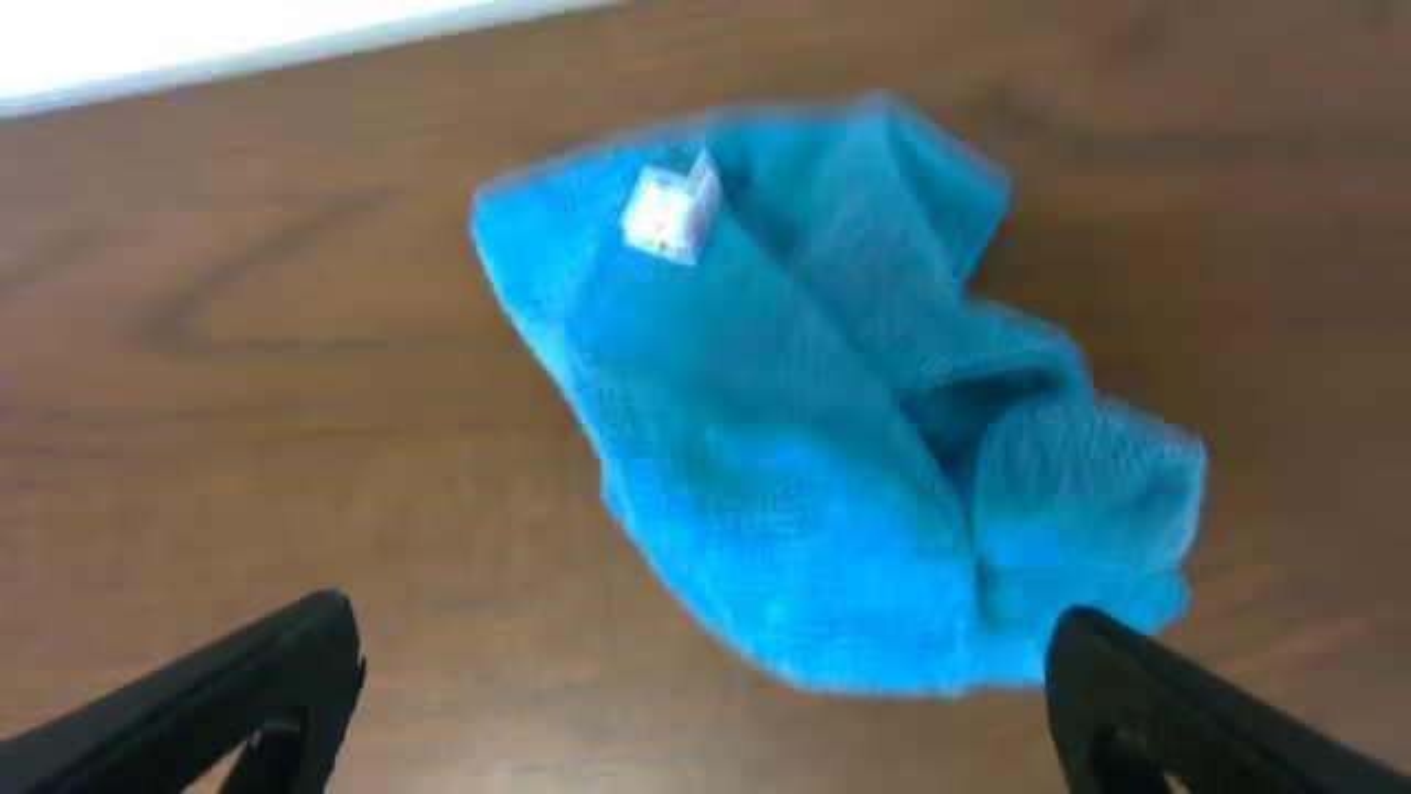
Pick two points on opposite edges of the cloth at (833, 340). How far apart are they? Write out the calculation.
Real size: about 18.2 cm
Edge pixels: (714, 116), (1017, 685)
Size in the image = sqrt((1017 - 714)^2 + (685 - 116)^2) = 645 px
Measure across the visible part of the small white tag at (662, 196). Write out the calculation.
Real size: about 2.4 cm
Edge pixels: (635, 187), (713, 215)
Size in the image = sqrt((713 - 635)^2 + (215 - 187)^2) = 83 px
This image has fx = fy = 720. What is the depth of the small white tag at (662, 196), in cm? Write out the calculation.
Depth = focal length * real size / size in the image = 720 * 2.4 / 83 = 20.8 cm
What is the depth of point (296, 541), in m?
0.235
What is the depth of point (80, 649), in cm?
23.8
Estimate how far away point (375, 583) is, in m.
0.227
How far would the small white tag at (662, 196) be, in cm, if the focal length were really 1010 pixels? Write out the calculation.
Depth = focal length * real size / size in the image = 1010 * 2.4 / 83 = 29.2 cm
